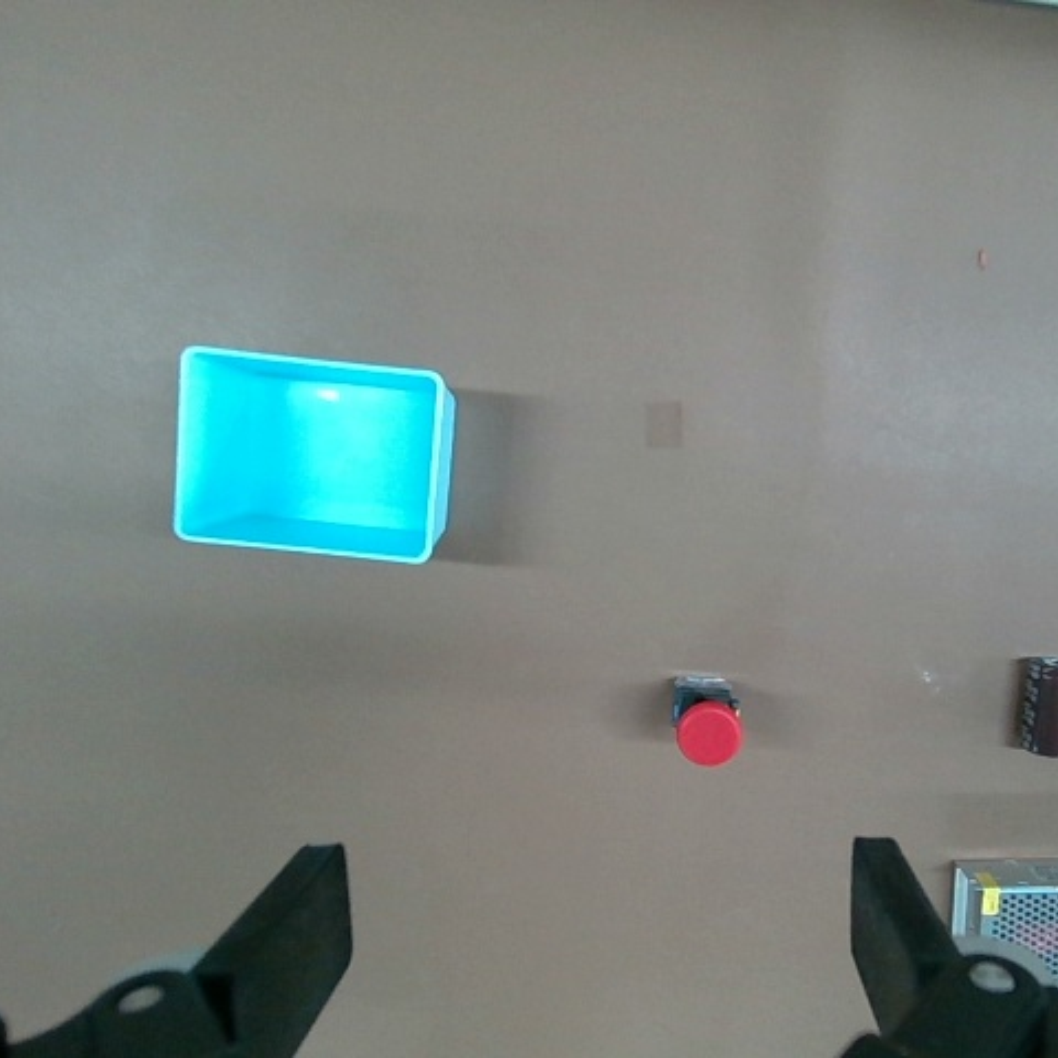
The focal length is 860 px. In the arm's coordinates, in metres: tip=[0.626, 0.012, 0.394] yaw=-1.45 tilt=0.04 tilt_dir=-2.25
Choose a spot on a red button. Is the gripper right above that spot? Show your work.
Red button: at (708, 728)
Where the gripper would land: (626, 562)
Offset right in the picture ≈ 0.047 m
Offset up in the picture ≈ -0.089 m
Picture right, in the arm's axes = (cos(yaw), sin(yaw)) = (cos(-1.45), sin(-1.45)) = (0.121, -0.993)
Picture up, in the arm's axes = (-sin(yaw), cos(yaw)) = (0.993, 0.121)
Move = offset right × picture right + offset up × picture up = 0.047 × (0.121, -0.993) + (-0.089) × (0.993, 0.121) = (-0.083, -0.057) m
Goal = tip + move = (0.626, 0.012) + (-0.083, -0.057) = (0.543, -0.045) m
Length of the move = √((-0.083)² + (-0.057)²) = 0.101 m
Lined up (within 0.02 m)? 0.101 ≥ 0.02, so no
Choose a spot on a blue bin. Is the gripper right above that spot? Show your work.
Blue bin: at (322, 457)
Where the gripper would land: (626, 562)
Offset right in the picture ≈ -0.193 m
Offset up in the picture ≈ 0.073 m
Picture right, in the arm's axes = (cos(yaw), sin(yaw)) = (cos(-1.45), sin(-1.45)) = (0.121, -0.993)
Picture up, in the arm's axes = (-sin(yaw), cos(yaw)) = (0.993, 0.121)
Move = offset right × picture right + offset up × picture up = -0.193 × (0.121, -0.993) + 0.073 × (0.993, 0.121) = (0.049, 0.200) m
Goal = tip + move = (0.626, 0.012) + (0.049, 0.200) = (0.675, 0.212) m
Length of the move = √(0.049² + 0.200²) = 0.206 m
Lined up (within 0.02 m)? 0.206 ≥ 0.02, so no
